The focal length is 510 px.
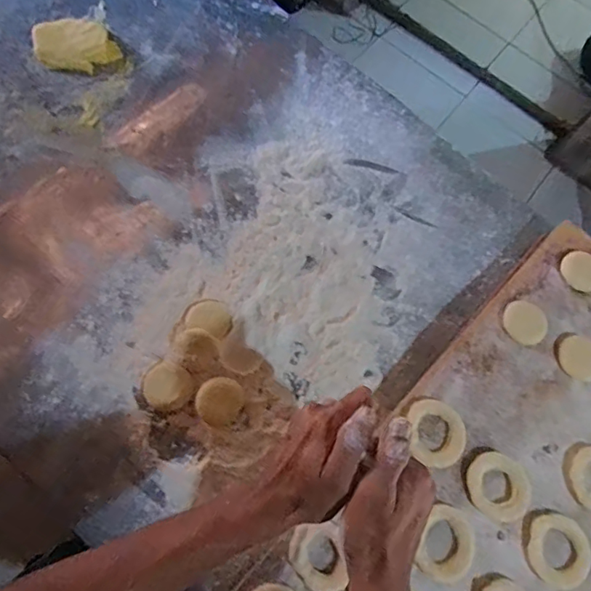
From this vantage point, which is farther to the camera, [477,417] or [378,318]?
[378,318]

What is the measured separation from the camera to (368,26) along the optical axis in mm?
1939

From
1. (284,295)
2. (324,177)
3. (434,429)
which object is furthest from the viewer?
(324,177)

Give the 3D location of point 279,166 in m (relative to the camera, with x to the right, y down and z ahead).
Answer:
(-0.021, -0.164, 0.646)

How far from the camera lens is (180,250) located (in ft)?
1.938

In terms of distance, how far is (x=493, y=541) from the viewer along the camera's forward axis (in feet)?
1.618

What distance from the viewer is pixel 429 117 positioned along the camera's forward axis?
180.1cm

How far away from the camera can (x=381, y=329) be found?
1.943 ft

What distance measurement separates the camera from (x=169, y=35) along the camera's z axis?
0.688m

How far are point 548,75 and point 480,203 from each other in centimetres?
172.2

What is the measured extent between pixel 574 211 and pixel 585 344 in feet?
4.422

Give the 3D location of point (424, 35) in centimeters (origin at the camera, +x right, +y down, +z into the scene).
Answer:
(50.9, -103.2, 203.2)

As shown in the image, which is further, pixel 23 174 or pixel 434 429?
pixel 23 174

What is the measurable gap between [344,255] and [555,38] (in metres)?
2.022

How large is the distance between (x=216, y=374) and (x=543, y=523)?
0.353 meters

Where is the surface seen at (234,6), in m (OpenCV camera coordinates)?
(-0.087, -0.412, 0.721)

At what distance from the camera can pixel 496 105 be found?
6.294 ft

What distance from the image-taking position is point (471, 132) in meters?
1.804

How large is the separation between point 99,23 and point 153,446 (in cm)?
53.9

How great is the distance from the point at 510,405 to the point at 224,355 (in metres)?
0.309

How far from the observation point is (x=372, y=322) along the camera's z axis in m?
0.593

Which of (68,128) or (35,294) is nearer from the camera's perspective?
(35,294)

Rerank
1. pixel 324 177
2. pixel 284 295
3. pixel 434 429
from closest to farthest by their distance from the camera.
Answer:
pixel 434 429, pixel 284 295, pixel 324 177
